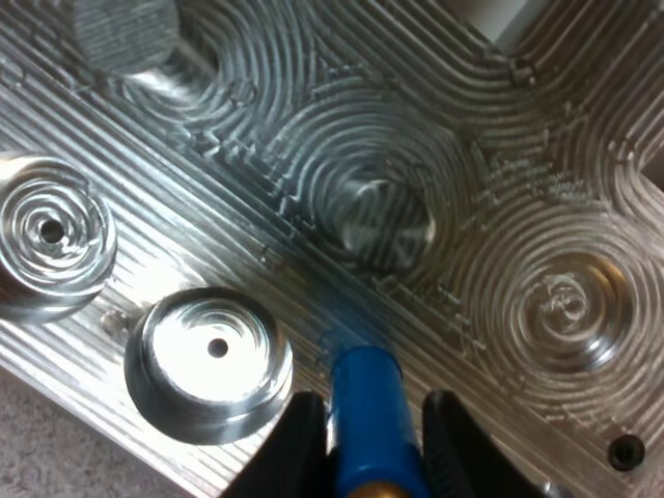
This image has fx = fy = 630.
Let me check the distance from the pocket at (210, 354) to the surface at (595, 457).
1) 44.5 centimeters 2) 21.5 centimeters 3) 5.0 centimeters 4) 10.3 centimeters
4
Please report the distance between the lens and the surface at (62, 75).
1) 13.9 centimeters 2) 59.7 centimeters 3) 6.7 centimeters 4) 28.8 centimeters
1
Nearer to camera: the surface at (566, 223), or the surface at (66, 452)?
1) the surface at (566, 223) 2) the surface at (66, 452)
1
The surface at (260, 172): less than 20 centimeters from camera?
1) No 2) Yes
2
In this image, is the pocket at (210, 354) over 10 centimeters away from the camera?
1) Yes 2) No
1
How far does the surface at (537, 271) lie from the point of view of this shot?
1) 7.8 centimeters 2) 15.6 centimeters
2
